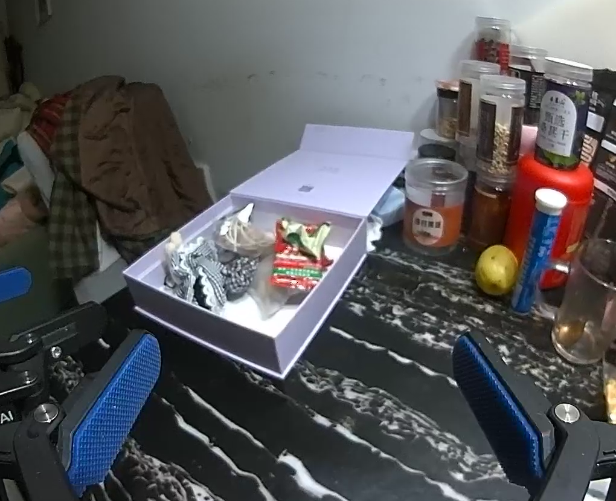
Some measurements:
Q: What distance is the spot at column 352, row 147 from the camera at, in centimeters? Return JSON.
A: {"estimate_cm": 67.4}
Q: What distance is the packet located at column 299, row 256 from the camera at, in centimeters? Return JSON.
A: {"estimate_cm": 42.6}
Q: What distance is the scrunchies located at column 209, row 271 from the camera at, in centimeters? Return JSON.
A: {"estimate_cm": 40.1}
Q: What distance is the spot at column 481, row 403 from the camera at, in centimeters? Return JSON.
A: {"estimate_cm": 9.3}
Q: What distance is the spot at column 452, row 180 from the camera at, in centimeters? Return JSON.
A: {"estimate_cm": 43.3}
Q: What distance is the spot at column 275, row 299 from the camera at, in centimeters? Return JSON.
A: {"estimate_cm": 41.5}
